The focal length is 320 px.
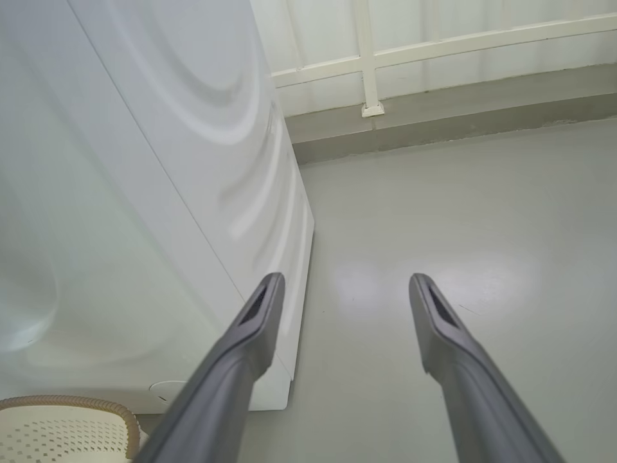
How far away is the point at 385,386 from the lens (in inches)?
16.84

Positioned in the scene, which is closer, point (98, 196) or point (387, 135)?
point (98, 196)

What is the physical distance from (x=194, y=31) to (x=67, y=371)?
0.397m

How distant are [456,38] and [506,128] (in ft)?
0.938

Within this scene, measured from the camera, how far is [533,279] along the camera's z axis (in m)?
0.482

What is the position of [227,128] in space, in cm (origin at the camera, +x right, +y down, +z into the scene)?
(-8.7, -11.1, 34.6)

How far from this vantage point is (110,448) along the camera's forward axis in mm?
442

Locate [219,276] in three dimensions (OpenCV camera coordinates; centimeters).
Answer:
(-8.2, 4.1, 29.8)

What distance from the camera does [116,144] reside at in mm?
201

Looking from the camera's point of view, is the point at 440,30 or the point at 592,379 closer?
the point at 592,379

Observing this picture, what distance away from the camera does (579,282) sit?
45.5cm

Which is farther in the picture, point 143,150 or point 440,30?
point 440,30

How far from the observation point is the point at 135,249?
230 mm

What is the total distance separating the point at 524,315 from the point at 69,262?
55.0cm

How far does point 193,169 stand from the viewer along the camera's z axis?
10.87 inches

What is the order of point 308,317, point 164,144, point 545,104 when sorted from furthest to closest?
point 545,104 > point 308,317 > point 164,144

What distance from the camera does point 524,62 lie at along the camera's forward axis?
92.7 cm

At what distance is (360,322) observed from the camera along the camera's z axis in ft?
1.689

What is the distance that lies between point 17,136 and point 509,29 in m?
1.077

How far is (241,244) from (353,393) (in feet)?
0.871

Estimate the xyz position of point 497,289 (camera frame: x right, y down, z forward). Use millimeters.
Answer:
(308, 95, 489)

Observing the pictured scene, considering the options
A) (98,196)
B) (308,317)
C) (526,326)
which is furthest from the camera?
(308,317)

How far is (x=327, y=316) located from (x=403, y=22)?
852 millimetres
